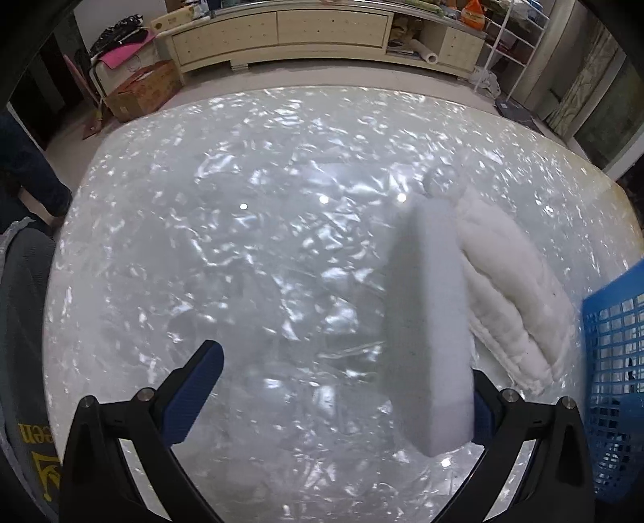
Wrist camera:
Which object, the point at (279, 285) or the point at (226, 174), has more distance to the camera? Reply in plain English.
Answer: The point at (226, 174), I'd say.
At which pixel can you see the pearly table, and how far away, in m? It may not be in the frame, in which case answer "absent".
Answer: (241, 262), 0.139 m
